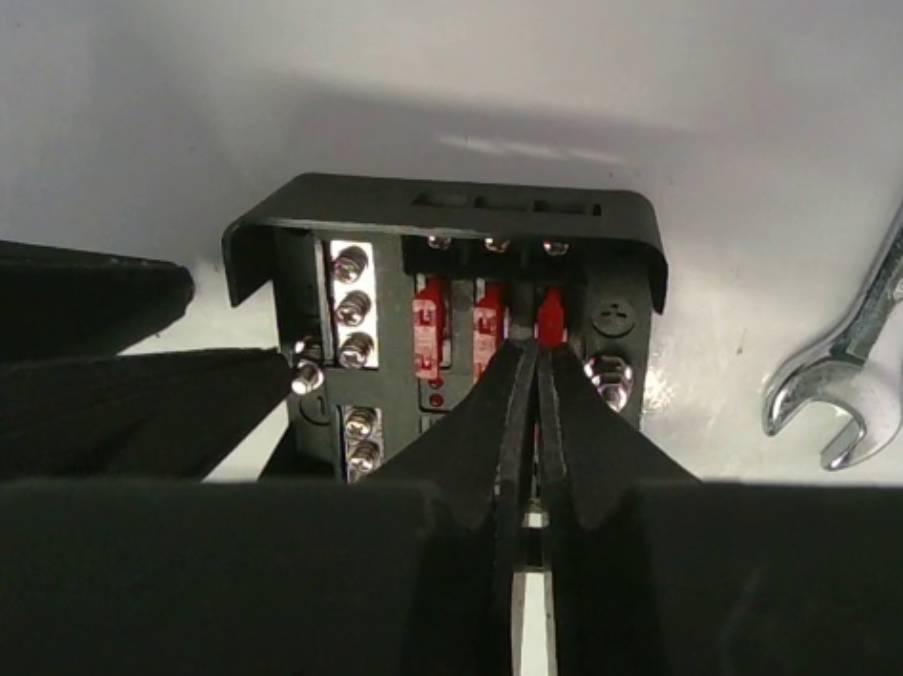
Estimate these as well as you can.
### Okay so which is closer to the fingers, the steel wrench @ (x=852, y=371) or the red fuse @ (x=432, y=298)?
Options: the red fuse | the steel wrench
the red fuse

